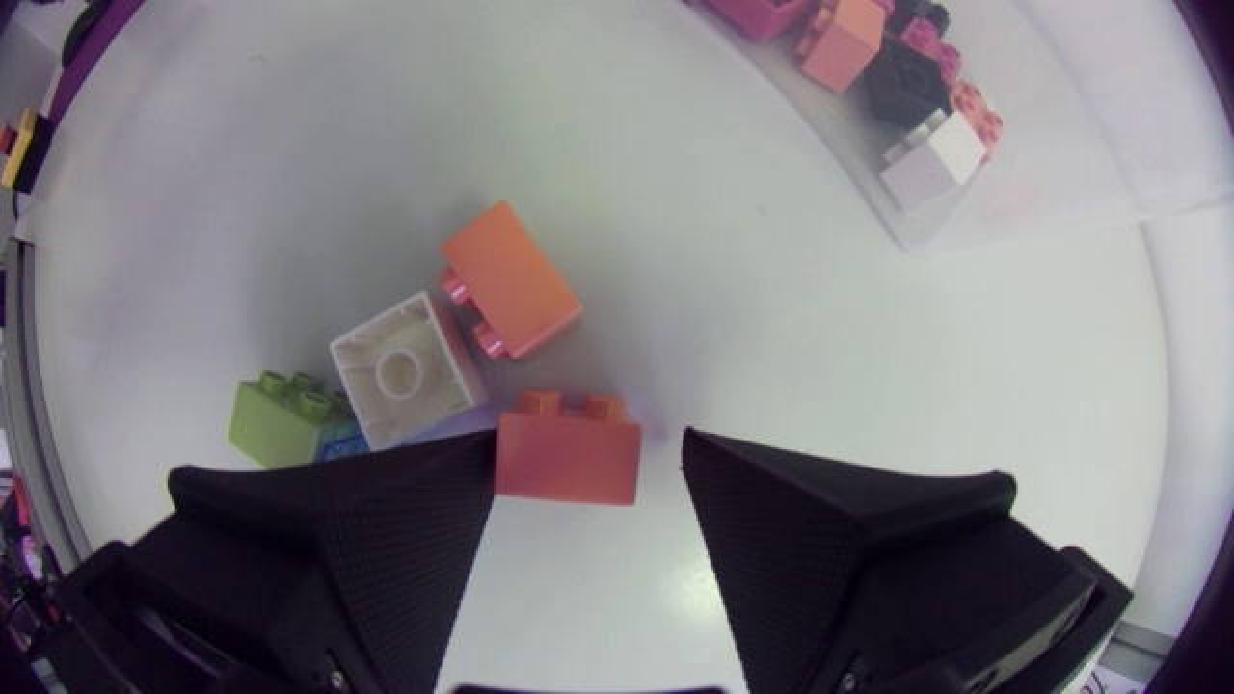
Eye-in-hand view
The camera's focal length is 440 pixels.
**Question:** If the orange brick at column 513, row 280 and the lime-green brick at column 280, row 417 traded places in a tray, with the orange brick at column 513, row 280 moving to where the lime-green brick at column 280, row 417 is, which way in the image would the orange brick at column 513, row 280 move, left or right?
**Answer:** left

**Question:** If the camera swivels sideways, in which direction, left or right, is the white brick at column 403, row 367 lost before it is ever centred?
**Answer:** right

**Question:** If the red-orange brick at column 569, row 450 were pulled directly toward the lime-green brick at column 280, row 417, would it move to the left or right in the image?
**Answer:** left

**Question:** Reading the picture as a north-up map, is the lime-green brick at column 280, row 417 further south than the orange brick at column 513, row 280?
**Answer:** yes

